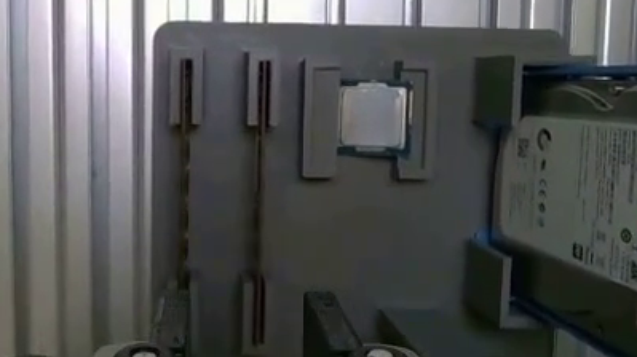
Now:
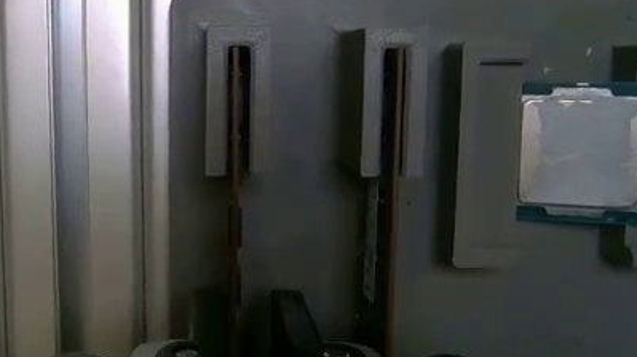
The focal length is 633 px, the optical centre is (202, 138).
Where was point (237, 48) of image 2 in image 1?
[185, 60]
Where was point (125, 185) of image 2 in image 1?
[129, 134]
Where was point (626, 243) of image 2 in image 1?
[398, 166]
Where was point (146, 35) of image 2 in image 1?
[141, 53]
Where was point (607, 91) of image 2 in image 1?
[384, 84]
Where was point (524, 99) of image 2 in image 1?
[342, 89]
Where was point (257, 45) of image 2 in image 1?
[196, 58]
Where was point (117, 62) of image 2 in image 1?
[125, 67]
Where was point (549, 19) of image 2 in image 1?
[357, 46]
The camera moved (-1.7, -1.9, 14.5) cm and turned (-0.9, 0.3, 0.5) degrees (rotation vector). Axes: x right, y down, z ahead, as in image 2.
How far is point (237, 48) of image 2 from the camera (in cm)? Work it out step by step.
In image 1: (185, 60)
Lens distortion: small
Without the rotation = (185, 60) rotated by (0.9, -0.3, -0.5) degrees = (181, 50)
Disparity in x = 181 − 237 = -56 px
Pixels from centre = 181 − 202 = -21 px
Depth = (focal length × move right − pixels from centre × move ahead) ÷ disparity = (633 × (-1.7) − (-21) × 14.5) ÷ (-56) = (-1076.1 − (-304.5)) ÷ (-56) = -771.6 ÷ (-56) = 13.8 cm
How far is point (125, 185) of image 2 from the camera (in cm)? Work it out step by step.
In image 1: (129, 134)
Lens distortion: small
Without the rotation = (129, 134) rotated by (0.9, -0.3, -0.5) degrees = (126, 125)
Disparity in y = 125 − 185 = -60 px
Pixels from centre = 125 − 138 = -13 px
Depth = (focal length × move down − pixels from centre × move ahead) ÷ disparity = (633 × (-1.9) − (-13) × 14.5) ÷ (-60) = (-1202.7 − (-188.5)) ÷ (-60) = -1014.2 ÷ (-60) = 16.9 cm
